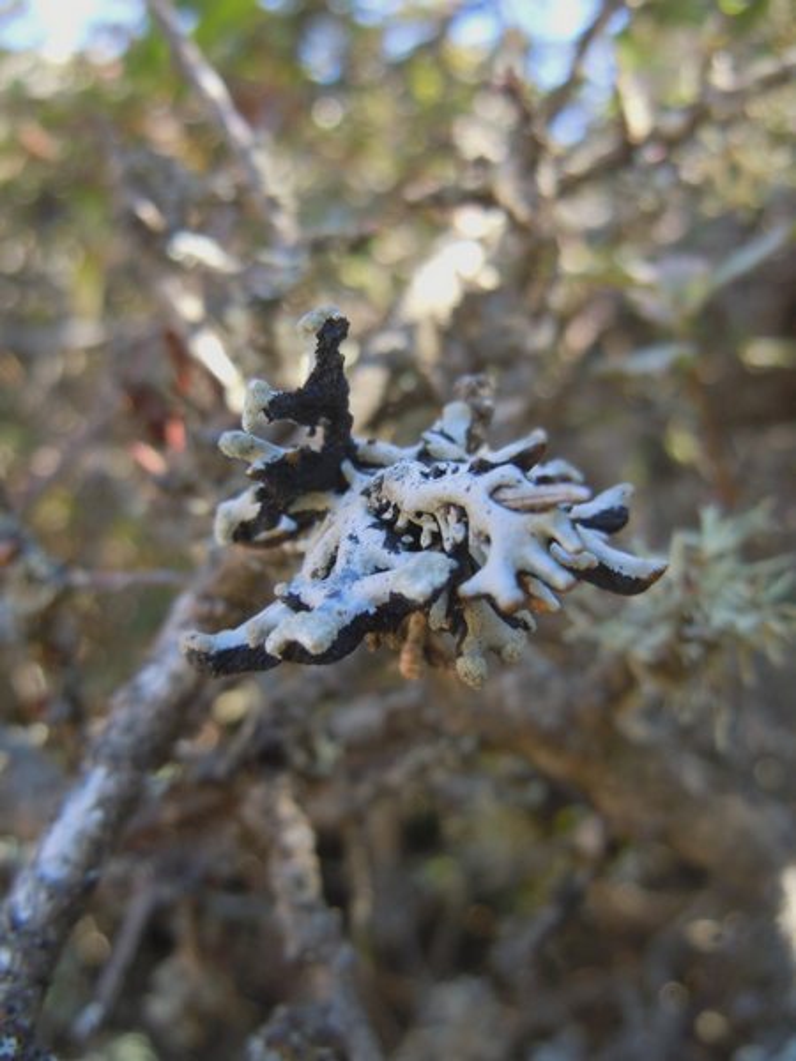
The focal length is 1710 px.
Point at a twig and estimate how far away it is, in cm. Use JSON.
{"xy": [119, 955], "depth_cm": 26.0}
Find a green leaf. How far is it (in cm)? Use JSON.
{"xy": [653, 359], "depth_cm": 26.9}
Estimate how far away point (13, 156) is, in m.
0.36
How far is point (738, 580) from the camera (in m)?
0.22
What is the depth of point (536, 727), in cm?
25.0
